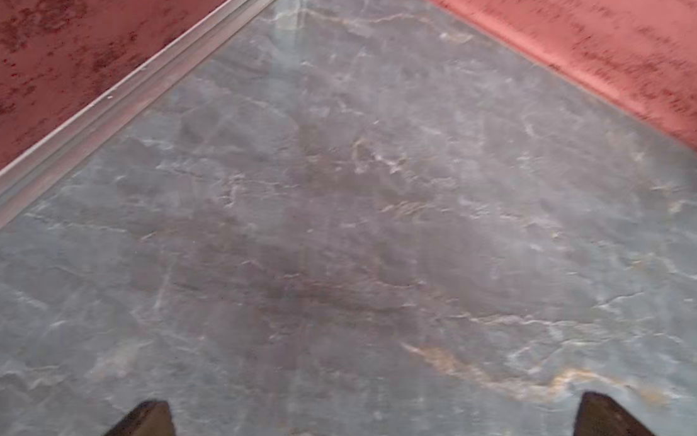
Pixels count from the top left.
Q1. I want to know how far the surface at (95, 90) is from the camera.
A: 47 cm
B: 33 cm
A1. B

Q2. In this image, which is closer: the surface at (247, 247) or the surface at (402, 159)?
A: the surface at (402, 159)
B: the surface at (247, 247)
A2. B

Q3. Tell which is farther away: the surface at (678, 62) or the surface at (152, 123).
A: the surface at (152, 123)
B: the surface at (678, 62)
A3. B

